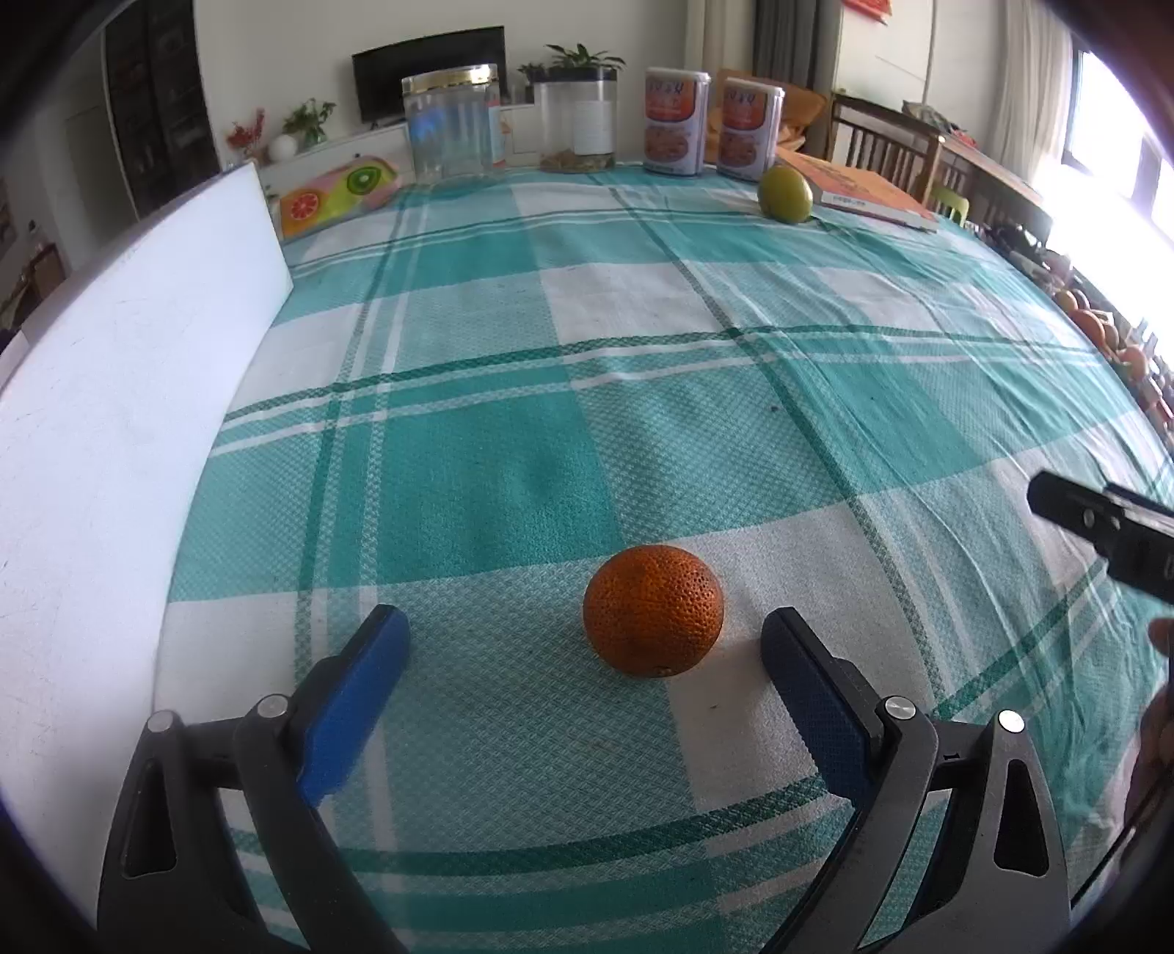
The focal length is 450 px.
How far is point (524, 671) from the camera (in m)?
0.11
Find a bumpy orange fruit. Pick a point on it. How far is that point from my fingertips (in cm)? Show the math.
Where the fingertips would meet: at (580, 604), depth ≈ 13.1 cm
Bumpy orange fruit: at (652, 610), depth ≈ 9.1 cm
Forward = object depth − fingertip depth = 9.1 − 13.1 = -4.0 cm
Right of the fingertips ≈ 1.5 cm
Down from the fingertips ≈ -0.9 cm
Straight-line distance = √(forward² + right² + down²) = √((-4.0)² + 1.5² + (-0.9)²) = 4.4 cm
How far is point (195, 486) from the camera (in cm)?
14.1
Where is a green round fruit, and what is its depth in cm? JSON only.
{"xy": [784, 193], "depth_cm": 28.5}
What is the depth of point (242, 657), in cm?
10.3
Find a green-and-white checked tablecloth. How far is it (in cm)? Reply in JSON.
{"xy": [514, 353], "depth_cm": 18.4}
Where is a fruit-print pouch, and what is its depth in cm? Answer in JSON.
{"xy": [338, 193], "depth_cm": 30.4}
